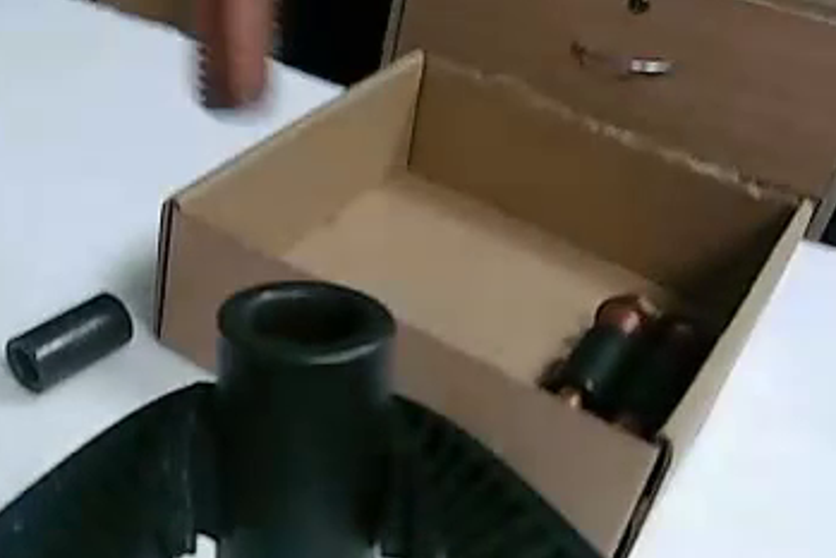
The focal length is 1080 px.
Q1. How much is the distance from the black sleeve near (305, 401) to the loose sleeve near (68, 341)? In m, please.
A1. about 0.20 m

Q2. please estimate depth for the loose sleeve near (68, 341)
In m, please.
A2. about 0.30 m

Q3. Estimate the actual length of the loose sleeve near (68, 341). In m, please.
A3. about 0.04 m

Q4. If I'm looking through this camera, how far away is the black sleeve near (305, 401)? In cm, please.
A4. about 12 cm

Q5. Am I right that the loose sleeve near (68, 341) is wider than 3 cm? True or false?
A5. false

